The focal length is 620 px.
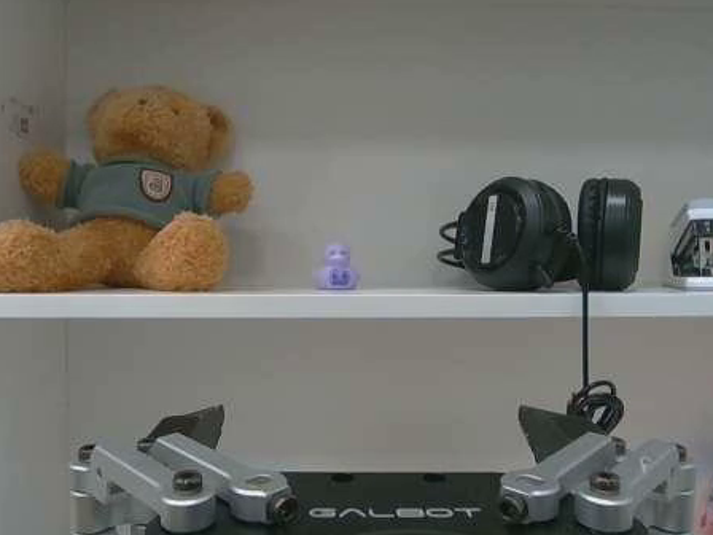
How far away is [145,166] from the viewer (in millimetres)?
602

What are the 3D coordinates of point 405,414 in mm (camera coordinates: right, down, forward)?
(56, 171, 722)

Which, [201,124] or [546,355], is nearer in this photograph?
[201,124]

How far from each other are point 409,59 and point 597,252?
1.092 ft

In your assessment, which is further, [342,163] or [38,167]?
[342,163]

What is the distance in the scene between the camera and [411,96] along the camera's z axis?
0.721 meters

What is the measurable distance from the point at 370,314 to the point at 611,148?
419 millimetres

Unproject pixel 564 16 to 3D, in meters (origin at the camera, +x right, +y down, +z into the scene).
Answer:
(0.240, -0.290, 0.728)

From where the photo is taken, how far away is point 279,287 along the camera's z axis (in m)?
0.715

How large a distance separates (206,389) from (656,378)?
1.723 ft

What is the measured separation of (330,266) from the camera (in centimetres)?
56.4

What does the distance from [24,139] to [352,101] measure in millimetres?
347

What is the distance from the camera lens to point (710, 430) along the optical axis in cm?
73.8

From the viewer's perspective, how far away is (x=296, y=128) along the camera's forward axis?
2.348 feet

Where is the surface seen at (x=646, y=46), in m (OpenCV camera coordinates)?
(0.338, -0.257, 0.734)

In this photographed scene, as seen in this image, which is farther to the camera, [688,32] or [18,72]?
[688,32]

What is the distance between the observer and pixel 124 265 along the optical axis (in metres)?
0.571

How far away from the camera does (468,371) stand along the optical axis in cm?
72.4

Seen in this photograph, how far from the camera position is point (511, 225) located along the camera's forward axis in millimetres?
522

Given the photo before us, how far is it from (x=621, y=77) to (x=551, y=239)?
33.5 centimetres

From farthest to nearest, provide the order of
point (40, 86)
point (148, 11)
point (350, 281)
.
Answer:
point (148, 11), point (40, 86), point (350, 281)

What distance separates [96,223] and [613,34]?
1.995 ft

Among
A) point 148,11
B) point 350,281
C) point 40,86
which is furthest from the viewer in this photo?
point 148,11
